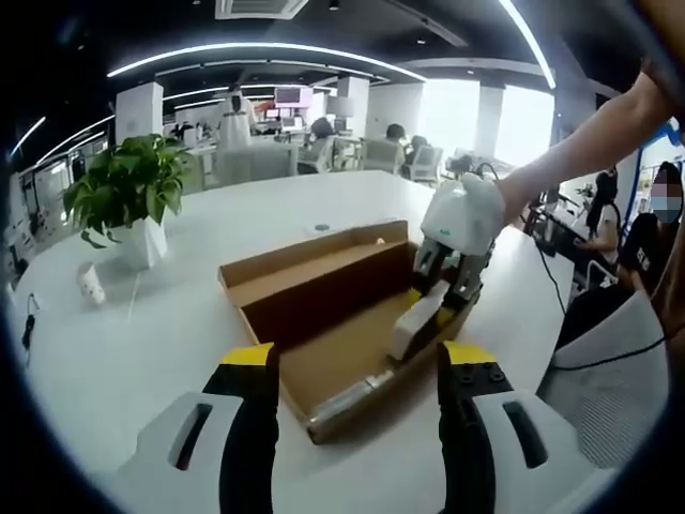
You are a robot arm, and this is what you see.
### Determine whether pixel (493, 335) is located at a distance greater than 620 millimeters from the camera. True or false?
False

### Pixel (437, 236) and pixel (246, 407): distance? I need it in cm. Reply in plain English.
A straight line from pixel (437, 236) to pixel (246, 407) would be 19.6 centimeters long.

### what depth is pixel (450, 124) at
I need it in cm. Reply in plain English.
The depth of pixel (450, 124) is 432.5 centimeters.

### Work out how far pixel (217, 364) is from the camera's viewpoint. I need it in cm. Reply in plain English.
The distance between the lens and pixel (217, 364) is 23.8 centimeters.

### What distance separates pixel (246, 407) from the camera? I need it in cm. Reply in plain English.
In this image, the depth of pixel (246, 407) is roughly 5.6 centimeters.

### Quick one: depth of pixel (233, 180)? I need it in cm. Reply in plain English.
In camera coordinates, pixel (233, 180) has a depth of 104.0 centimeters.

